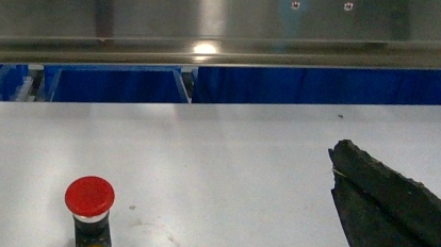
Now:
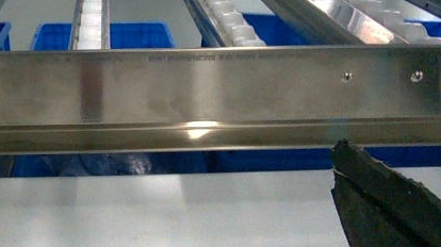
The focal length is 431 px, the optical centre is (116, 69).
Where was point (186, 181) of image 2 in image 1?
[179, 107]
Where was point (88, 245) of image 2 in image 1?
[99, 141]
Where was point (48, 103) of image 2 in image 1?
[73, 19]
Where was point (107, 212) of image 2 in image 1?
[114, 123]
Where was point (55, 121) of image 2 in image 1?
[78, 35]
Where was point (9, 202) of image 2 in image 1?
[36, 116]
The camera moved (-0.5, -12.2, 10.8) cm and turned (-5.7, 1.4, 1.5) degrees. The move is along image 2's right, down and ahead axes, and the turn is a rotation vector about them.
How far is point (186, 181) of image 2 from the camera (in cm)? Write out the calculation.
In image 1: (179, 107)
Lens distortion: small
Corrected for the turn = (179, 107) rotated by (5.7, -1.4, -1.5) degrees = (168, 62)
Shift in y = 62 − 181 = -119 px
Pixels from centre = 62 − 69 = -7 px
Depth = (focal length × move down − pixels from centre × move ahead) ÷ shift = (431 × (-12.2) − (-7) × 10.8) ÷ (-119) = (-5258.2 − (-75.6)) ÷ (-119) = -5182.6 ÷ (-119) = 43.6 cm
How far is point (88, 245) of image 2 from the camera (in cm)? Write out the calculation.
In image 1: (99, 141)
Lens distortion: small
Corrected for the turn = (99, 141) rotated by (5.7, -1.4, -1.5) degrees = (90, 98)
Shift in y = 98 − 245 = -147 px
Pixels from centre = 98 − 69 = 29 px
Depth = (focal length × move down − pixels from centre × move ahead) ÷ shift = (431 × (-12.2) − 29 × 10.8) ÷ (-147) = (-5258.2 − 313.2) ÷ (-147) = -5571.4 ÷ (-147) = 37.9 cm
